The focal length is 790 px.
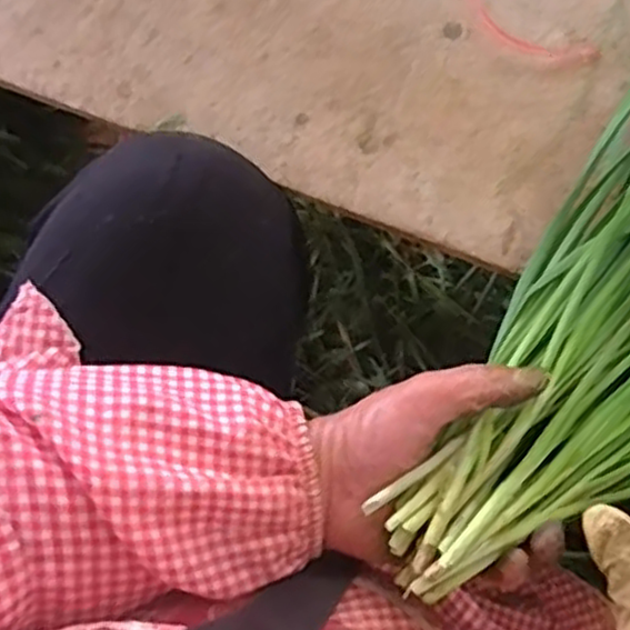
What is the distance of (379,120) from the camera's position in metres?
0.427

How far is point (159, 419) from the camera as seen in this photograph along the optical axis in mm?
324

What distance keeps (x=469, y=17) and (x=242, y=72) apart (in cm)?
13.1

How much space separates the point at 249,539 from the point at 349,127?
0.224 meters

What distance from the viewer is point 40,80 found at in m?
0.454

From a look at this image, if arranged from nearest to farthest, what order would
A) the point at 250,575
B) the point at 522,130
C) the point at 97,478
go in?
the point at 97,478 < the point at 250,575 < the point at 522,130

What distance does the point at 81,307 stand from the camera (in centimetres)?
35.5

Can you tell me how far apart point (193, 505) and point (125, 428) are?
0.134 feet

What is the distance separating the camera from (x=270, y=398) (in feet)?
1.149

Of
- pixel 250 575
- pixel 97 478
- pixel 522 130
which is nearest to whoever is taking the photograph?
pixel 97 478

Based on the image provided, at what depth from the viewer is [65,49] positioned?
1.488ft

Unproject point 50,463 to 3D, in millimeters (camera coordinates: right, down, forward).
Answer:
(-98, 55, 304)

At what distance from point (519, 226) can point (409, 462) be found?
0.477 feet

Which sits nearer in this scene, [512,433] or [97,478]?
[97,478]

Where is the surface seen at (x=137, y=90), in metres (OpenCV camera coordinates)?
(-0.098, -0.125, 0.444)

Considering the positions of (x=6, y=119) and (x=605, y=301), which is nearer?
(x=605, y=301)

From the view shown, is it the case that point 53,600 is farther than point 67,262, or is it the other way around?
point 67,262

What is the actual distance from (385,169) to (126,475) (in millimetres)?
212

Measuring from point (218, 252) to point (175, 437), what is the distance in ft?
0.306

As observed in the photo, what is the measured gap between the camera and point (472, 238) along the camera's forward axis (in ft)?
1.340

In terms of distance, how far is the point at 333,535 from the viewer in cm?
34.8

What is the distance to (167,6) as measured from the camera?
45.7 centimetres

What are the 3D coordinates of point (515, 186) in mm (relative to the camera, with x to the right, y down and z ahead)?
(107, -69, 411)
